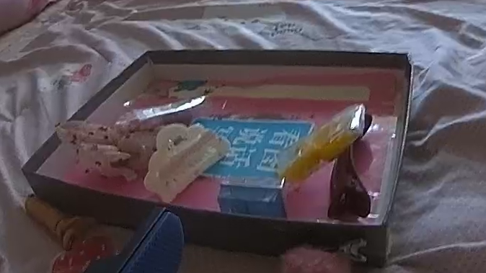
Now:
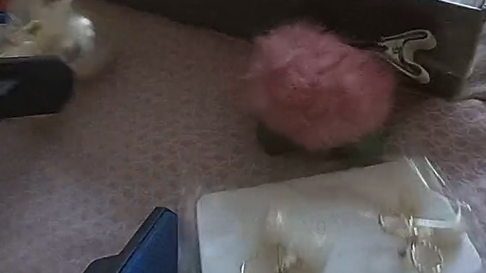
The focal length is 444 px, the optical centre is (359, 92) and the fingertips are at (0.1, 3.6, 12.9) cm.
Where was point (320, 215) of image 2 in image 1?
out of view
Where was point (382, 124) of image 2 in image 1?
out of view
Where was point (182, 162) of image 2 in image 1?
out of view
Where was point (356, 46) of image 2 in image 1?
[329, 251]
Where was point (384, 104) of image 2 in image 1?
out of view
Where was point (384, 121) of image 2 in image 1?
out of view
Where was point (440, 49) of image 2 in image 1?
[369, 245]
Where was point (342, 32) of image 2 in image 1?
[320, 246]
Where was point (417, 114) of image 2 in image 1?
out of view
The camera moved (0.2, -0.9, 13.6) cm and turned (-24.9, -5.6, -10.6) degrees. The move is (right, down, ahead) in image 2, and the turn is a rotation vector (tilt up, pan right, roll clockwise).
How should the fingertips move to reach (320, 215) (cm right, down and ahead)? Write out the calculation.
In image 1: out of view, so can't triangulate
Depth by eye ~ 10.0 cm
Right of the camera = (x - centre x) * depth / focal length = (320 - 359) * 10.0 / 444 = -0.9 cm
Down from the camera = (y - centre y) * depth / focal length = (215 - 92) * 10.0 / 444 = 2.8 cm
Offset = (right, down, depth) - fingertips = (-0.9, 2.8, 10.0) - (0.1, 3.6, 12.9) = (-1.0, -0.8, -2.9) cm
Would the fingertips close on that exact spot? maybe
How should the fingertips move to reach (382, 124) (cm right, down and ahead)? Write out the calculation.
In image 1: out of view, so can't triangulate
Depth by eye ~ 11.7 cm
Right of the camera = (x - centre x) * depth / focal length = (382 - 359) * 11.7 / 444 = 0.6 cm
Down from the camera = (y - centre y) * depth / focal length = (124 - 92) * 11.7 / 444 = 0.8 cm
Offset = (right, down, depth) - fingertips = (0.6, 0.8, 11.7) - (0.1, 3.6, 12.9) = (0.5, -2.8, -1.2) cm
Would the fingertips close on that exact spot? no
